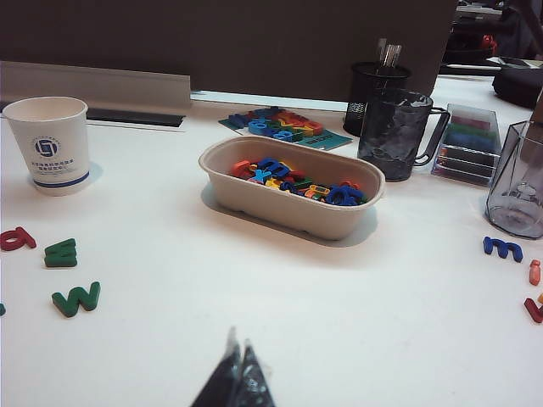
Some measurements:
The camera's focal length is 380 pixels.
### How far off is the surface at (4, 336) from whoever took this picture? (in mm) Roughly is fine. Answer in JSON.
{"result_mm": 257}

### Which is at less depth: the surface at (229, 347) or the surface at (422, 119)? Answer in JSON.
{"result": "surface at (229, 347)"}

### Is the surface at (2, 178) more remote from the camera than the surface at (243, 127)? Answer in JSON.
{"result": false}

